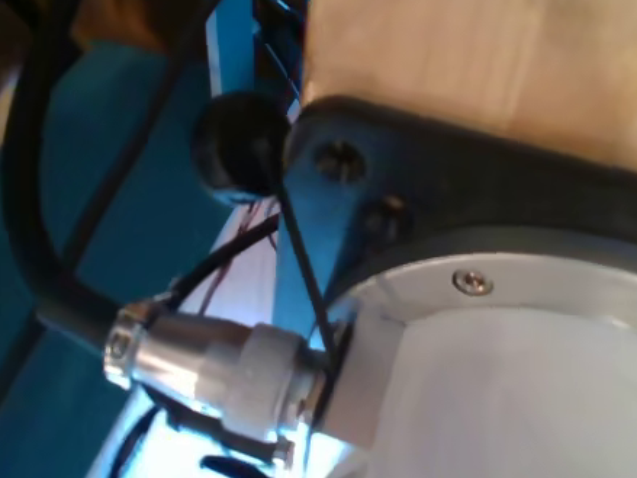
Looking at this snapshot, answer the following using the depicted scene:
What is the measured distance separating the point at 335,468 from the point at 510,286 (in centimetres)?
5.1

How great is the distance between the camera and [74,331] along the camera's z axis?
211 mm

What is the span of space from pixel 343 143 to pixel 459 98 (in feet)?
0.084

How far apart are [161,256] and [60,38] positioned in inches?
32.04

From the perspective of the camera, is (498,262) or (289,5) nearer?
(498,262)

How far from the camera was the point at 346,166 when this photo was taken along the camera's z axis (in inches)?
7.29

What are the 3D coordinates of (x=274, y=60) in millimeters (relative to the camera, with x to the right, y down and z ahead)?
(-59, -240, 1181)

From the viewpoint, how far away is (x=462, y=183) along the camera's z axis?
7.00 inches

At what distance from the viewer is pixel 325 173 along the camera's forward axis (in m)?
0.188

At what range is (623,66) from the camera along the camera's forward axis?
0.510 ft

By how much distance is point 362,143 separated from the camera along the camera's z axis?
179mm

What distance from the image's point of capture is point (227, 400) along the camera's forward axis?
19.8 cm

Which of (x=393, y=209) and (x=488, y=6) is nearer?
(x=488, y=6)

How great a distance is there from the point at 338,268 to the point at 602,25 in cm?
8.2

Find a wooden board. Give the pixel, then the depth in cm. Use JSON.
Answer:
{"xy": [552, 6], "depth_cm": 15.2}

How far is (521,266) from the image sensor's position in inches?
7.01

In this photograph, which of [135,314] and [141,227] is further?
[141,227]

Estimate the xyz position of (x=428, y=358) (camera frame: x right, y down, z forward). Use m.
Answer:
(0.023, 0.024, 0.182)
